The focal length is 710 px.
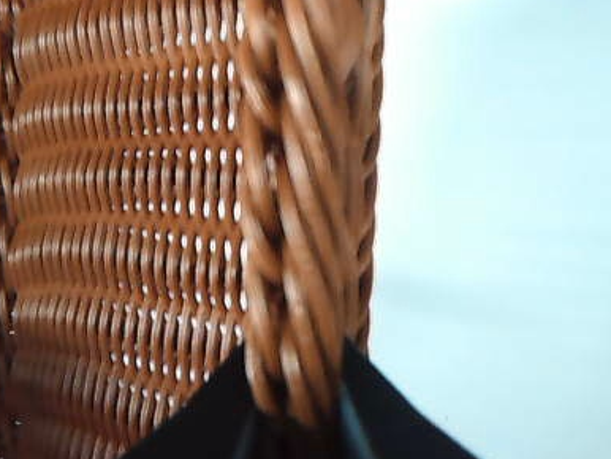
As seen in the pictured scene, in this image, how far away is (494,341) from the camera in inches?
12.59

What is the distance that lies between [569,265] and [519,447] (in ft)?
0.26

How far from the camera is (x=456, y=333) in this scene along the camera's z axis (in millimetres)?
333

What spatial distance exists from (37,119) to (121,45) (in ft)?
0.15

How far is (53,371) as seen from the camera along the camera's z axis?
22.8cm

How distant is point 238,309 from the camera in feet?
0.60

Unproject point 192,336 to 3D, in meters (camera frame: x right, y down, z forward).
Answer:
(-0.031, 0.029, 0.193)

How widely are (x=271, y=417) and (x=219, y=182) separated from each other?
0.320 ft

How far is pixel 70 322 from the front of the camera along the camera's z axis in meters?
0.22

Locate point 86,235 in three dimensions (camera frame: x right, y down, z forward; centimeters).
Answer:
(-6.7, 0.2, 21.8)

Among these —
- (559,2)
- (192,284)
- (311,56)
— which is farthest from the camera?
(559,2)

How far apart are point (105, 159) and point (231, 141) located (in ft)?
0.16

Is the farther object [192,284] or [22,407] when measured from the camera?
[22,407]

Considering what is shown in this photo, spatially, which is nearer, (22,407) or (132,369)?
(132,369)

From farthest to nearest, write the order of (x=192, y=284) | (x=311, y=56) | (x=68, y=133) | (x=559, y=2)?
1. (x=559, y=2)
2. (x=68, y=133)
3. (x=192, y=284)
4. (x=311, y=56)

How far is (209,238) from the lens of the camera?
0.19 m

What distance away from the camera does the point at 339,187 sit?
104 millimetres

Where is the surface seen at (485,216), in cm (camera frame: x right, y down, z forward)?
(8.6, -0.7, 34.2)

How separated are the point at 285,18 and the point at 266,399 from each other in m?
0.05

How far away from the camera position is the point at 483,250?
0.34 m

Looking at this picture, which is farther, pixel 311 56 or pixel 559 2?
pixel 559 2

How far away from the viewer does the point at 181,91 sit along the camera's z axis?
0.20 meters

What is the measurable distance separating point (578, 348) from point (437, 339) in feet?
0.21
